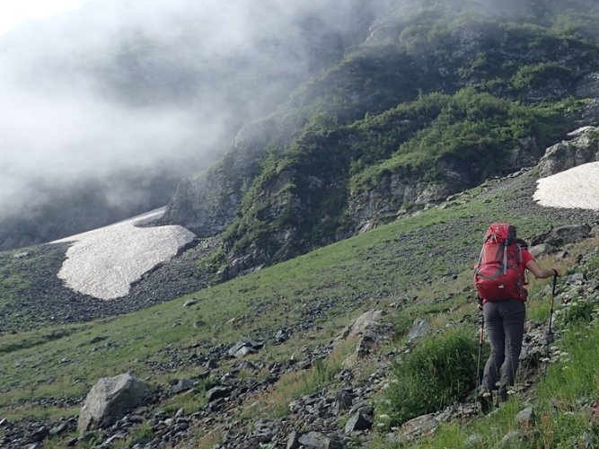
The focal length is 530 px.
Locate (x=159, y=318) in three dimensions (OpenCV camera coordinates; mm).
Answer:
(-10243, 6978, 42556)

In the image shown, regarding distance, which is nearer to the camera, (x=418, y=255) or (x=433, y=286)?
(x=433, y=286)

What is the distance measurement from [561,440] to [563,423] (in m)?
0.26

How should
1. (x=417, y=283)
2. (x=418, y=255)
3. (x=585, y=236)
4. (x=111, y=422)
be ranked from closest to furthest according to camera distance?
(x=111, y=422), (x=585, y=236), (x=417, y=283), (x=418, y=255)

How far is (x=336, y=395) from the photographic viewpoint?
12.2 metres

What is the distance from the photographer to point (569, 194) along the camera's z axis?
42561 mm

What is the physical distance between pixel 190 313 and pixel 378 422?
108 ft

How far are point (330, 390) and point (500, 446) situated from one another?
8123mm

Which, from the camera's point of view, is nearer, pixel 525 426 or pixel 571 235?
pixel 525 426

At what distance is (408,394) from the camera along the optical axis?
8716mm

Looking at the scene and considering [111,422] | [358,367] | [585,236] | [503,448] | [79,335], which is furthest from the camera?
[79,335]

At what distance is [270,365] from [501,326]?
45.6 feet

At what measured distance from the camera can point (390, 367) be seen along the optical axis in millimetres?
11870

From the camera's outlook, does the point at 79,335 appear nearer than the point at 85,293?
Yes

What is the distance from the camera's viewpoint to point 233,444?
11904mm

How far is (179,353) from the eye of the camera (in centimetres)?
2859

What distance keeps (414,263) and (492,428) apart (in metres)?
30.0

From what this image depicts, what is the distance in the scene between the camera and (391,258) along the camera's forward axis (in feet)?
130

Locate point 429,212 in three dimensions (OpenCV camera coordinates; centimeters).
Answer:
(1442, -132, 5704)

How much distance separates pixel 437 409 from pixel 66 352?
34194mm

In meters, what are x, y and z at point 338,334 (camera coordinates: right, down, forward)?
(1.66, 4.45, 21.87)

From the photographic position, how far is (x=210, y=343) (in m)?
29.1

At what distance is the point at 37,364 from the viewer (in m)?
35.2
